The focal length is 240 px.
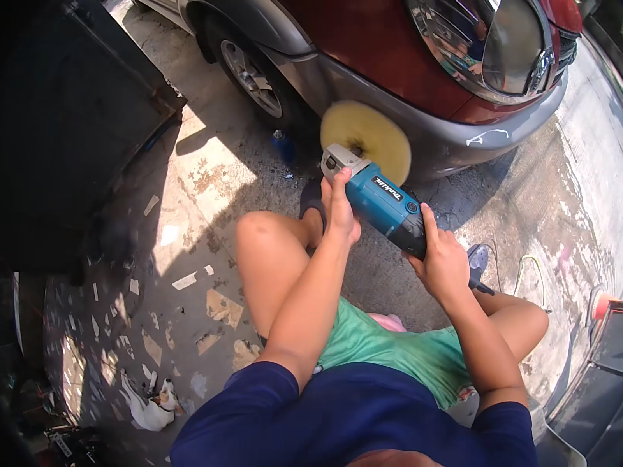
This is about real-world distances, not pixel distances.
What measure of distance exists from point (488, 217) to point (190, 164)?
1429mm

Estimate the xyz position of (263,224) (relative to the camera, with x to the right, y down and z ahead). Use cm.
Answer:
(-8.7, -1.6, 42.7)

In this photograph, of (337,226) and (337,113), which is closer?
(337,226)

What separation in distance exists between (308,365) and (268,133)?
95.2 cm

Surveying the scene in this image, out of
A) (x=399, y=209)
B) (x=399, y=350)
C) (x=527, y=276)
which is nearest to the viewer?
(x=399, y=209)

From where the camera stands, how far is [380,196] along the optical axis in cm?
40.1

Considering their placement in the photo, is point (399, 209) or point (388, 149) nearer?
point (399, 209)

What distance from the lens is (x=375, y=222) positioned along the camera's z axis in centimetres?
42.5

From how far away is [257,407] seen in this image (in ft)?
0.660

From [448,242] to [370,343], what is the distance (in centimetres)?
27.5

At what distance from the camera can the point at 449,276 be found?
1.095 feet

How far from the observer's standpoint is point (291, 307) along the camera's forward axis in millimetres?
386

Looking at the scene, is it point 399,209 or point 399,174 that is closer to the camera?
point 399,209

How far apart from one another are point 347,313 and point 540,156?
163.6 centimetres

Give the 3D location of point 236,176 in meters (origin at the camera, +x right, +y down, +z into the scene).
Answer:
(-0.325, -0.248, 0.987)

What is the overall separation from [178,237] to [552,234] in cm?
216.1

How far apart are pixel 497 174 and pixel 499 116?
2.812 feet

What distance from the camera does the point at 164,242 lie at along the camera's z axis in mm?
1001

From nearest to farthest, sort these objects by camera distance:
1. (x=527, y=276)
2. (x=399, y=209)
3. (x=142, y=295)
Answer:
(x=399, y=209) < (x=527, y=276) < (x=142, y=295)

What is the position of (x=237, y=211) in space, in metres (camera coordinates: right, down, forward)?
(-0.306, -0.091, 0.964)

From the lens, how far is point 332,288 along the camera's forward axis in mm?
410

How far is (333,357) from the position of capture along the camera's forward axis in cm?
43.1

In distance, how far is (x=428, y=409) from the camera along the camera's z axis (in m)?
0.248
